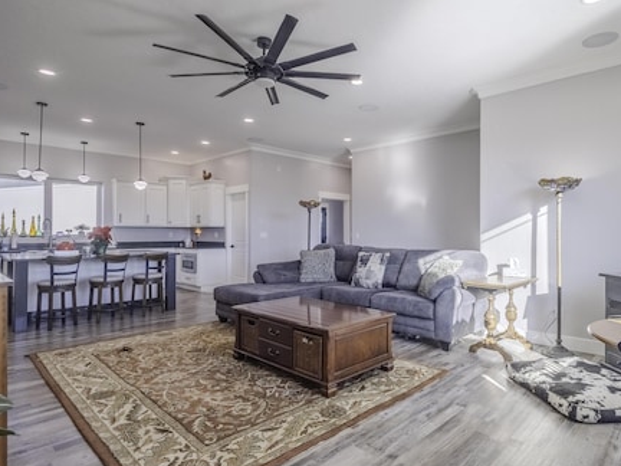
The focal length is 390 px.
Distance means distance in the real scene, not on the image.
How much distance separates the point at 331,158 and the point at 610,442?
7.47 metres

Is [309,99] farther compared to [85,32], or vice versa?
[309,99]

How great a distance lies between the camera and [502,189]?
4.39m

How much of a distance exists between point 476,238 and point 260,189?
164 inches

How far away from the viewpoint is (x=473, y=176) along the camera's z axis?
606 cm

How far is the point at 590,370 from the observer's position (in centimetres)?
308

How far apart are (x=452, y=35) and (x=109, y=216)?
24.5ft

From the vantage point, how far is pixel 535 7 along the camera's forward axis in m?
2.83

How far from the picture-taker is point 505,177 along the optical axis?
14.3 feet

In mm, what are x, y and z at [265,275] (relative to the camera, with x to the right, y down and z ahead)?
(-594, 591, 5618)

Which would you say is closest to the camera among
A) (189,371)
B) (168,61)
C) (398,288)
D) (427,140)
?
(189,371)

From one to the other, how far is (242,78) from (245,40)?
0.96 meters

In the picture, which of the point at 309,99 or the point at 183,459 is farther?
the point at 309,99

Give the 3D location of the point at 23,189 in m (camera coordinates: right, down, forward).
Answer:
(-5.14, -0.81, 7.75)

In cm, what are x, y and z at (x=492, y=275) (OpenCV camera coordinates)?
(217, 50, 441)

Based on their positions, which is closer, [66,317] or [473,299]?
[473,299]

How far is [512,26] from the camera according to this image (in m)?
3.13

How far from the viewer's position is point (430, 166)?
661cm

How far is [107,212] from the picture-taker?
8.42 metres

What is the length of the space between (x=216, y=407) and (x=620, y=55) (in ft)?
15.4

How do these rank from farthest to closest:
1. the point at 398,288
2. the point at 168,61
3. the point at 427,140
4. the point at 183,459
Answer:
the point at 427,140 > the point at 398,288 > the point at 168,61 > the point at 183,459

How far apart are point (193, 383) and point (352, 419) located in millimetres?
1382

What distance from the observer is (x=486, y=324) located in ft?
12.8
